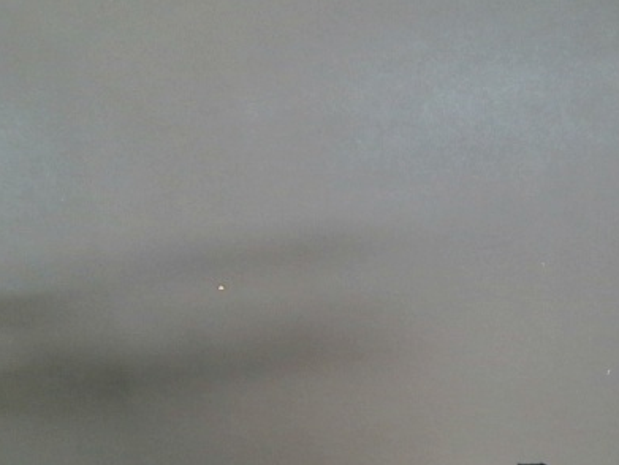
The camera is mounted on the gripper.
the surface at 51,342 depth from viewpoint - 638 millimetres
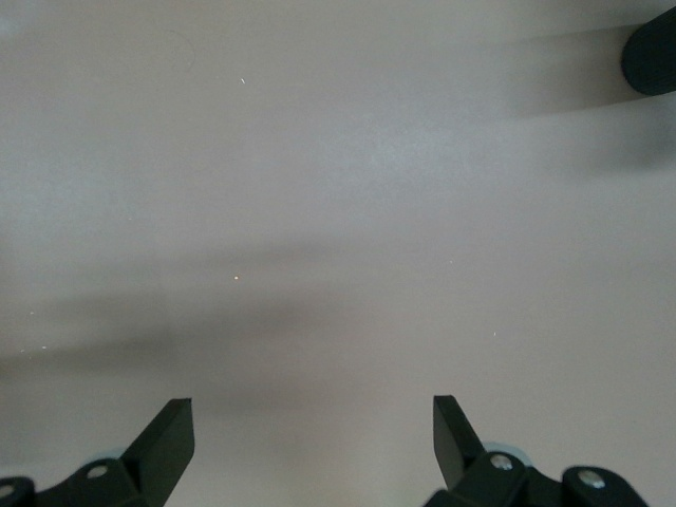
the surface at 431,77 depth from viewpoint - 554 millimetres
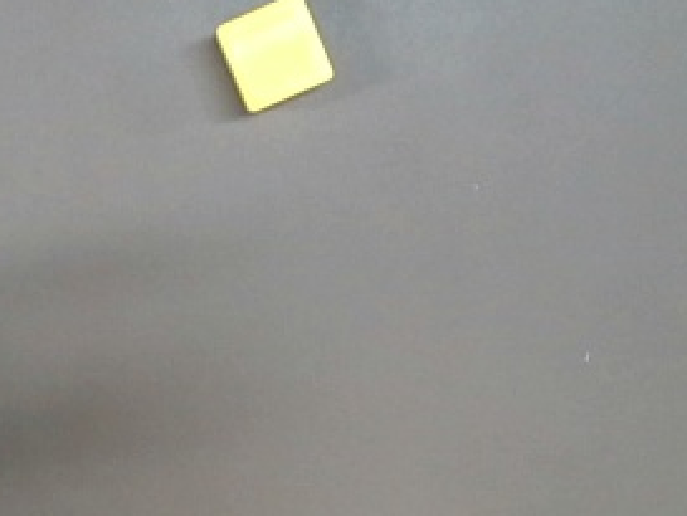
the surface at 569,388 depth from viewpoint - 633 millimetres
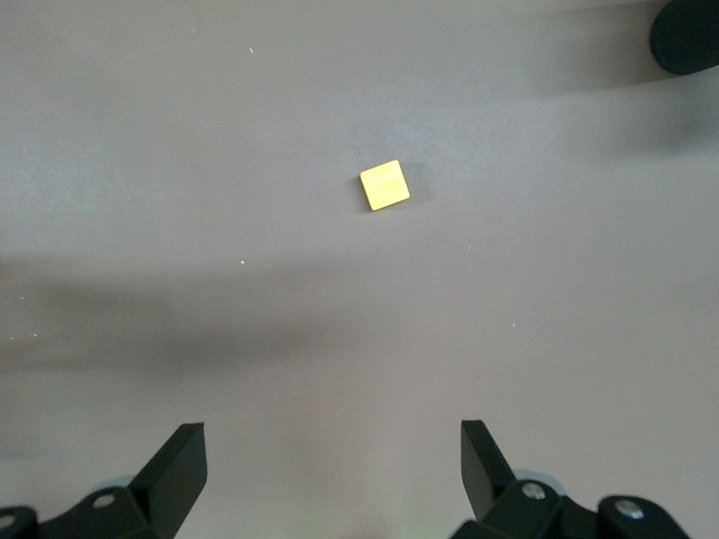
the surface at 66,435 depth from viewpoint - 643 millimetres
